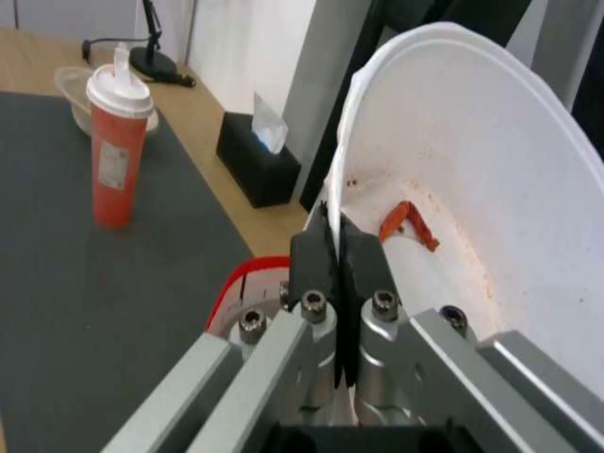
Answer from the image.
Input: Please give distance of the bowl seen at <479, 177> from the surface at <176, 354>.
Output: 42.5 centimetres.
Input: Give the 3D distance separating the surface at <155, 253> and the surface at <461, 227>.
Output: 50.4 centimetres.
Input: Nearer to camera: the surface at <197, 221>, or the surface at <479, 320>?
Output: The surface at <479, 320>.
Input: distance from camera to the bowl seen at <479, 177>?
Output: 21.3 centimetres.
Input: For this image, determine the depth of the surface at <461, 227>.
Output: 22.6 centimetres.
